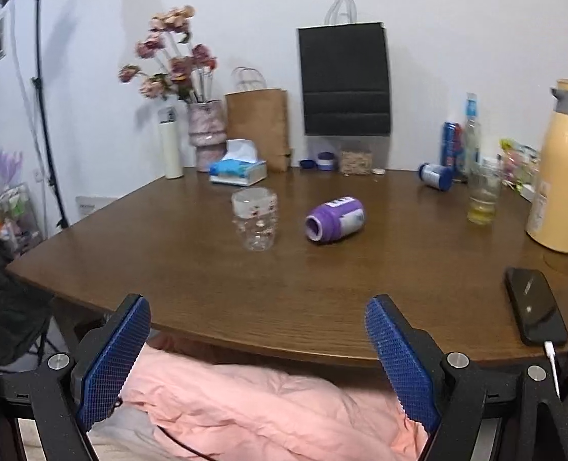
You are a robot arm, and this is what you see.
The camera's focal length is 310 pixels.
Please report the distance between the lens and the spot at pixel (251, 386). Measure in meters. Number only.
0.312

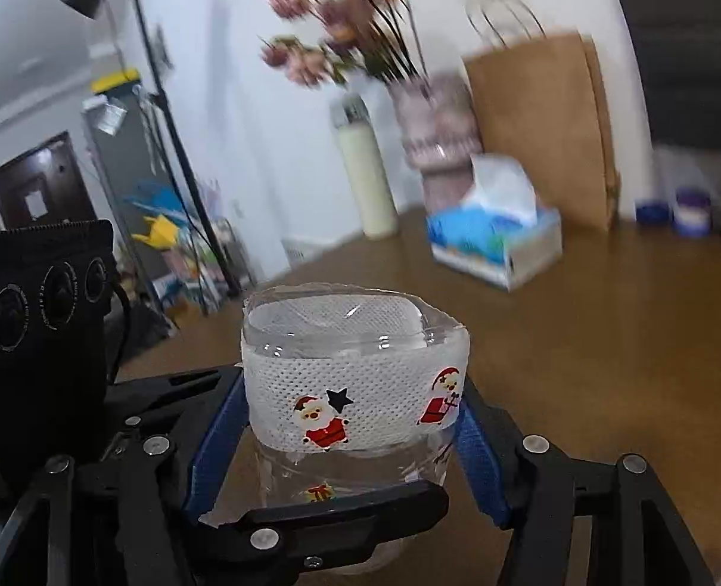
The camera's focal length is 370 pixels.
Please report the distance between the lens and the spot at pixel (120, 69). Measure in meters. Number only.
2.219

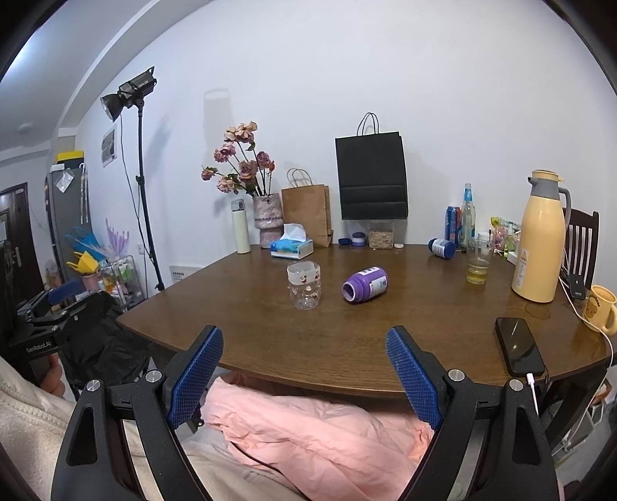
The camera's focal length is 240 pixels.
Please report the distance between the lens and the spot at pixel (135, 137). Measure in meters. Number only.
1.273

